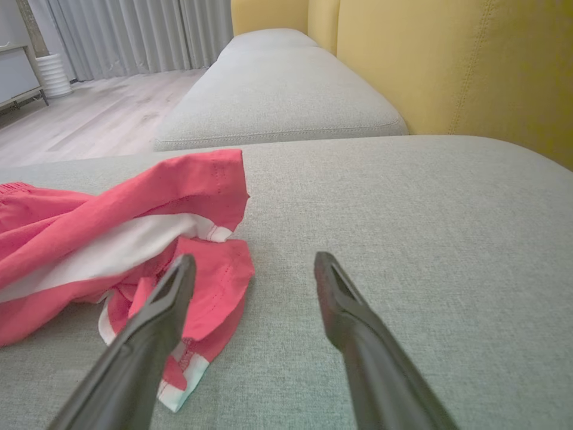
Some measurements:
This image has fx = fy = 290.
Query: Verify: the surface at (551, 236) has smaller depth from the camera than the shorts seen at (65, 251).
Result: no
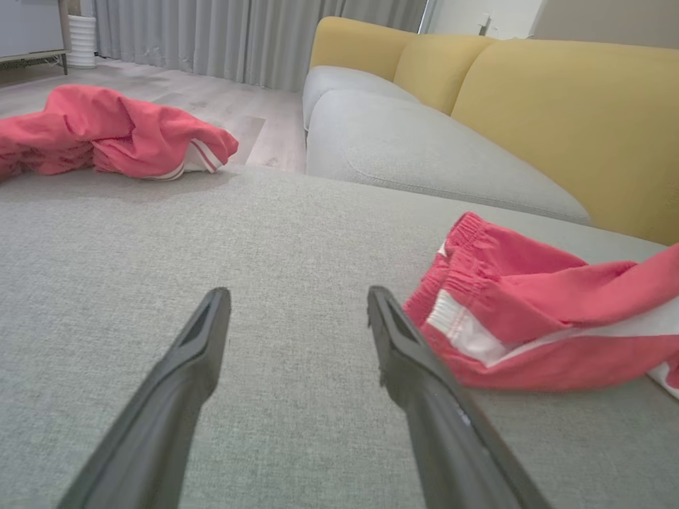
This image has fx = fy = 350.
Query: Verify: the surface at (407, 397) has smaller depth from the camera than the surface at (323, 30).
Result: yes
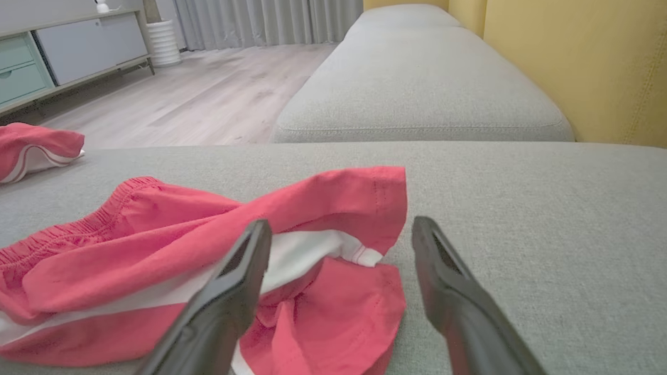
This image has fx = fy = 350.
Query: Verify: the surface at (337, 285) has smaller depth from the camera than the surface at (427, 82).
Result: yes
